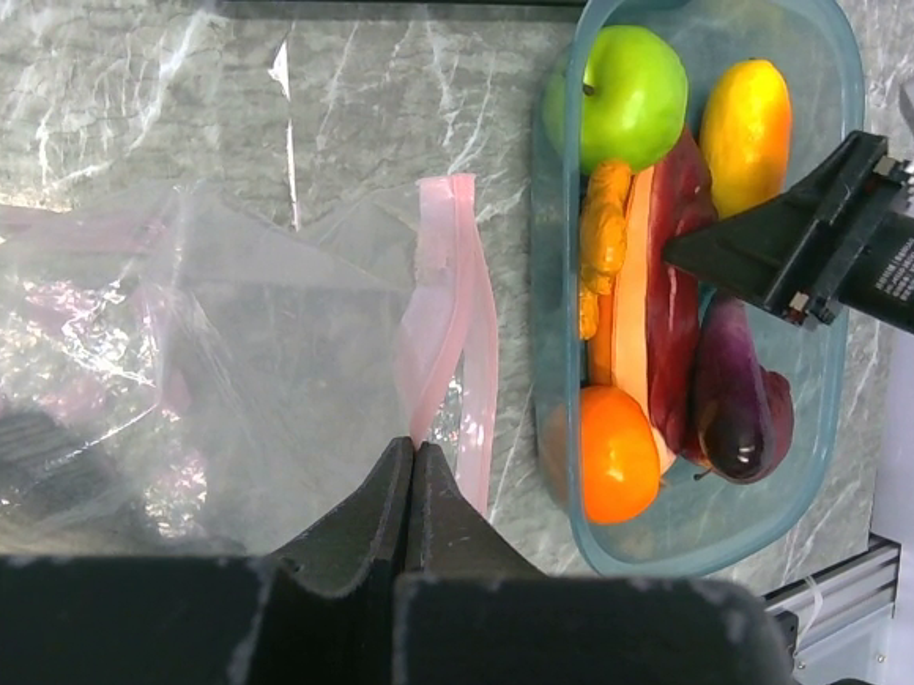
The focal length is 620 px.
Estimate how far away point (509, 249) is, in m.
0.386
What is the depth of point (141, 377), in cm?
30.0
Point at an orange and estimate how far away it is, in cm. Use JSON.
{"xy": [620, 444], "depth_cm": 35.2}
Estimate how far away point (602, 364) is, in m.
0.401
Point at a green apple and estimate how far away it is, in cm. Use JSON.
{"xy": [637, 77], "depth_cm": 31.8}
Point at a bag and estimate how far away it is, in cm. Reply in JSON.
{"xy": [182, 373], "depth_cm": 30.8}
